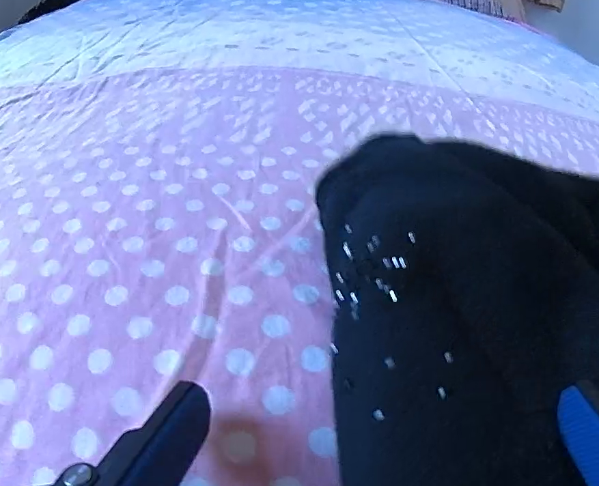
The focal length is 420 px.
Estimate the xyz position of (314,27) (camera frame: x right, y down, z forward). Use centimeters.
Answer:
(0.9, -30.9, 54.9)

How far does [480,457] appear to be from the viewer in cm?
8.9

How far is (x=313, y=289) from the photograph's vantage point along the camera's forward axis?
0.545 ft

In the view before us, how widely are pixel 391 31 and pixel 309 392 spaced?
669 millimetres

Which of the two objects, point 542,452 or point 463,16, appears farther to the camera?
point 463,16

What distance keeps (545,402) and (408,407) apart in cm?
4.0

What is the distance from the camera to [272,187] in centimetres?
22.2

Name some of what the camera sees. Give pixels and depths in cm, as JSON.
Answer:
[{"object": "bare polka-dot bedspread", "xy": [52, 278], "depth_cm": 15.9}, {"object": "black pants", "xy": [462, 347], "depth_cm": 10.9}]

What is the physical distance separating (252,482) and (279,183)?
0.513 ft

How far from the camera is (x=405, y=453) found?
93mm

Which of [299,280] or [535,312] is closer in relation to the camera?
[535,312]

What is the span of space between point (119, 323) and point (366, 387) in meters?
0.094

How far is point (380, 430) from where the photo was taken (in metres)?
0.100

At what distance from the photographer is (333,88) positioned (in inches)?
14.02

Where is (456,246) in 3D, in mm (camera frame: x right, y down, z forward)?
(49, 1, 127)

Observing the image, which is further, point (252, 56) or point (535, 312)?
point (252, 56)

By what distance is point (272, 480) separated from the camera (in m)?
0.107

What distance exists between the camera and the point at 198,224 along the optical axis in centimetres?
19.3
